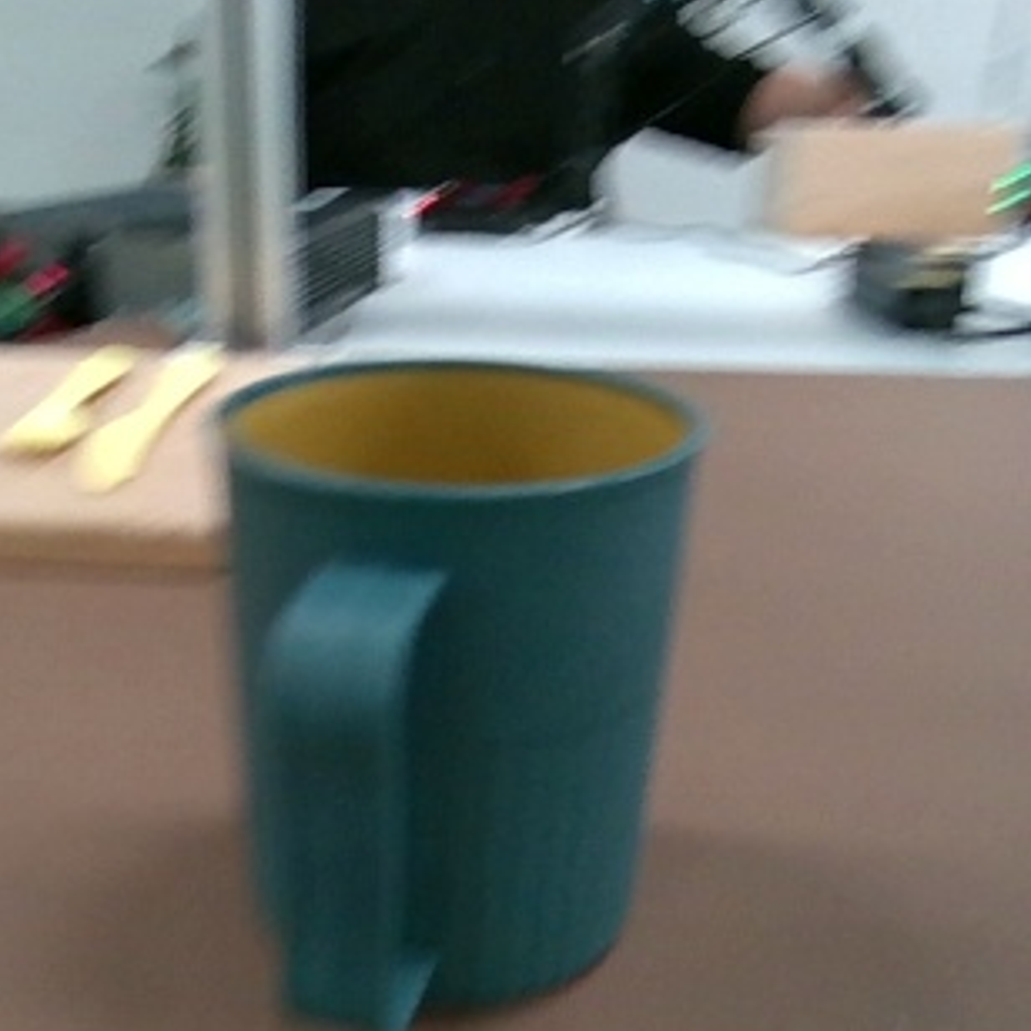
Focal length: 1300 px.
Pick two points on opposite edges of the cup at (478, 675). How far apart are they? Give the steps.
Real size ≈ 12.1 cm
Edges: (459, 361), (498, 1003)
Size in the image = √((498 − 459)² + (1003 − 361)²) = 643 px
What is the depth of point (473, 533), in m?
0.185
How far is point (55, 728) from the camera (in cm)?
32.6
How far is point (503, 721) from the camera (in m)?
0.201
